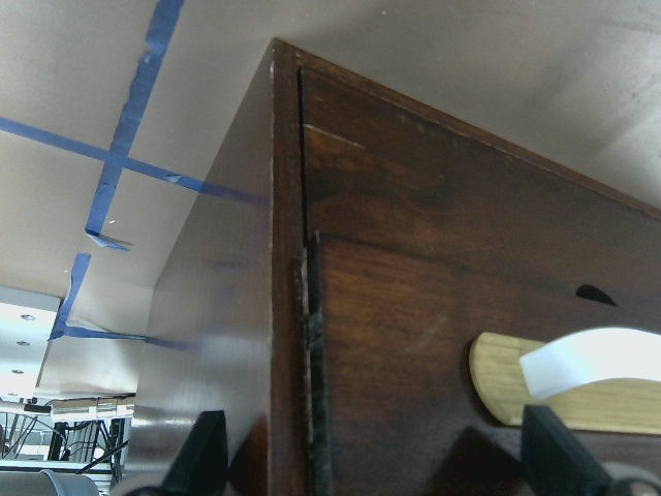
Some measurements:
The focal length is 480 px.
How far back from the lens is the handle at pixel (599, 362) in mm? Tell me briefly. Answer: The range from the camera to the handle at pixel (599, 362) is 165 mm.
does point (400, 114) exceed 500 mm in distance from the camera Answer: No.
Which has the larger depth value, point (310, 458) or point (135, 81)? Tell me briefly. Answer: Between point (310, 458) and point (135, 81), the one lying at greater depth is point (135, 81).
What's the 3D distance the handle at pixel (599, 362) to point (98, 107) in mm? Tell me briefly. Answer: The distance separating the handle at pixel (599, 362) and point (98, 107) is roughly 251 mm.
